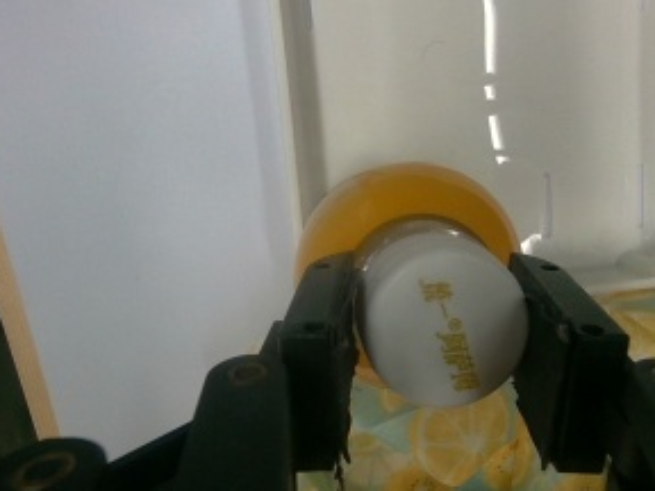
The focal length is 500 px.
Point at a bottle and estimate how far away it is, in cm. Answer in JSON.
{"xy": [465, 292], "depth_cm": 8.9}
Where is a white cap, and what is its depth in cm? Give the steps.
Pixel: (444, 319)
Edges: (443, 232), (443, 405)
Span in pixels = 405 - 232 = 173 px
Actual span ≈ 3.2 cm
Depth = focal length * actual span / span in pixels = 500 * 3.2 / 173 = 9.2 cm
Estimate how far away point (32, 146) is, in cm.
23.9
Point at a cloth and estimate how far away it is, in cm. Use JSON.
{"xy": [487, 483], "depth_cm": 28.8}
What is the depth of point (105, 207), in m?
0.25
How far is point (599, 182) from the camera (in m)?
0.27
